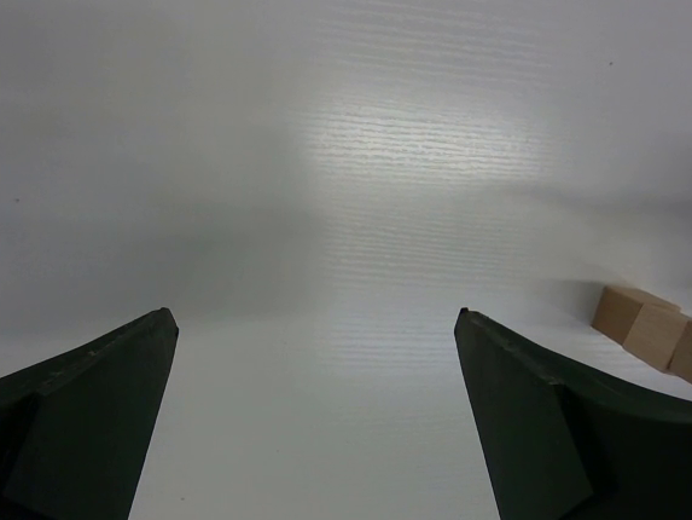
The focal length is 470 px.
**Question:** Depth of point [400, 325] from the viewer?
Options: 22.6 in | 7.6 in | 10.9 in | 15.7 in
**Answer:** 10.9 in

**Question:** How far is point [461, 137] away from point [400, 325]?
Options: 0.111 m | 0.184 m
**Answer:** 0.111 m

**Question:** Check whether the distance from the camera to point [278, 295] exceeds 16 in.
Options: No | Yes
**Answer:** No

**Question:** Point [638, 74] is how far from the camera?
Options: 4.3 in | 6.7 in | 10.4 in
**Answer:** 10.4 in

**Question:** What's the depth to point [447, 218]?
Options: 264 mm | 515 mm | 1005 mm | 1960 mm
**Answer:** 264 mm

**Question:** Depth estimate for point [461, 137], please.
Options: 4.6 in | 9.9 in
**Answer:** 9.9 in

